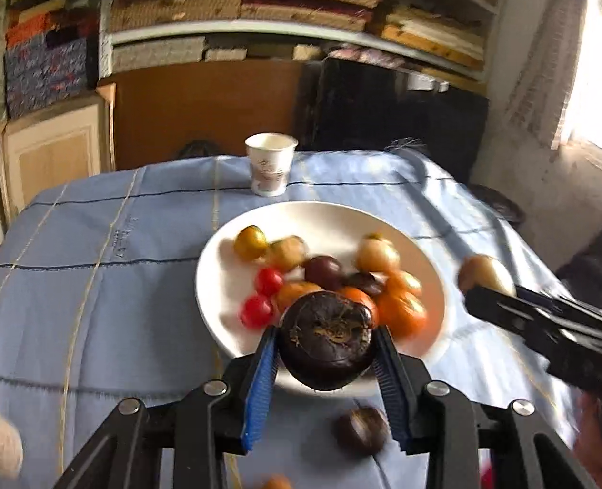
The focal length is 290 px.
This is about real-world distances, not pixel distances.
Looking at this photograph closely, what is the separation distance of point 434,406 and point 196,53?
133.3 centimetres

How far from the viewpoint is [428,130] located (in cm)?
128.7

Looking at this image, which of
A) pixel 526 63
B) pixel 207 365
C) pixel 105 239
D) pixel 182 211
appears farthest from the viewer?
pixel 526 63

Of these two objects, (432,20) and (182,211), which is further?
(432,20)

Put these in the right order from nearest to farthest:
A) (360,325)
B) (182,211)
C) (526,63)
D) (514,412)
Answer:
(514,412)
(360,325)
(182,211)
(526,63)

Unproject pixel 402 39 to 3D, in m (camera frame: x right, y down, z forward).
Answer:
(0.432, -0.943, 1.035)

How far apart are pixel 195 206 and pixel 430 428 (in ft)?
1.380

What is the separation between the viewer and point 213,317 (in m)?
0.235

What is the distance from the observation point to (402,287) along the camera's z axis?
0.274 meters

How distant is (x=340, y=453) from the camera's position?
182 mm

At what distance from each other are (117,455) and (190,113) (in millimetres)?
1256

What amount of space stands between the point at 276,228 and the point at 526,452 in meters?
0.340

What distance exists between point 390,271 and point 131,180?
46.0 centimetres

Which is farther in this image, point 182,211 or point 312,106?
point 312,106

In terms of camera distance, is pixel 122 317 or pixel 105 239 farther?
pixel 105 239

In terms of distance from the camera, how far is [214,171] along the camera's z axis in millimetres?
501

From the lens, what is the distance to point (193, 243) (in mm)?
354

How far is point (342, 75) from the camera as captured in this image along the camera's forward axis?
1061 mm

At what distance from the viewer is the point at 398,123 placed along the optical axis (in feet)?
4.063

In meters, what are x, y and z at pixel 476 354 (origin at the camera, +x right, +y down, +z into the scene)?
(0.190, 0.119, 0.260)

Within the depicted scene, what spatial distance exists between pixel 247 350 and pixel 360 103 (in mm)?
1194

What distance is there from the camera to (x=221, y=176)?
1.607ft

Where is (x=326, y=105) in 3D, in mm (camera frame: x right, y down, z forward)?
(99, -587, 1133)
